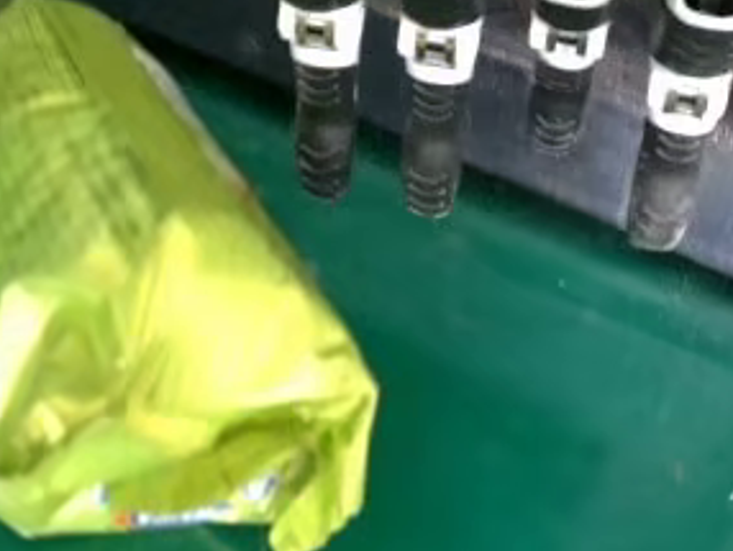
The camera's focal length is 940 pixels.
Depth estimate for the point at <647, 296>, please. Answer in a sentence.
Measured from the camera, the point at <647, 296> is 0.210 metres away.
What's farther from the viewpoint: the point at <716, 272> or the point at <214, 8>? Answer in a sentence.
Checking the point at <716, 272> against the point at <214, 8>, the farther from the camera turns out to be the point at <214, 8>.
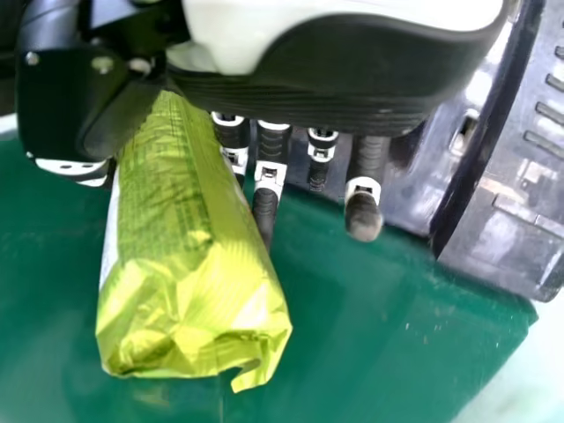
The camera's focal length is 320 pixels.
Depth estimate for the point at <537, 192>, please. Answer in a sentence.
Measured from the camera, the point at <537, 192> is 0.151 metres away.
What's farther from the viewpoint: the point at <486, 201> or the point at <520, 86>? Answer in a sentence.
Checking the point at <486, 201> against the point at <520, 86>, the farther from the camera turns out to be the point at <486, 201>.
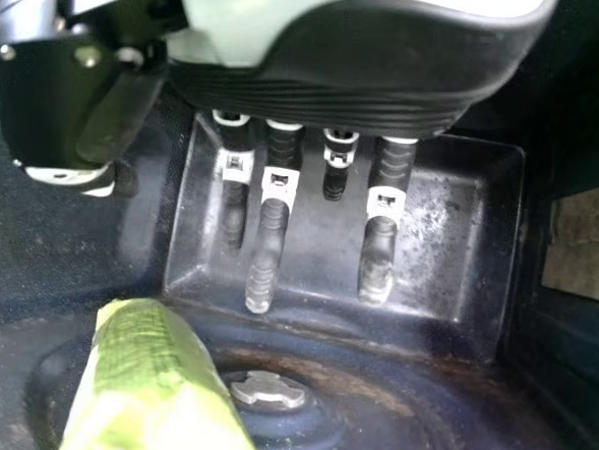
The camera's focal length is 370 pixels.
Depth estimate for the recessed inner wall @ <447, 226>, please. Answer in a sentence.
Measured from the camera, the recessed inner wall @ <447, 226> is 0.300 metres away.
What's farther from the viewpoint: the round hub @ <268, 390> or the point at <436, 170>? Answer in a sentence.
Checking the round hub @ <268, 390> against the point at <436, 170>, the farther from the camera turns out to be the point at <436, 170>.
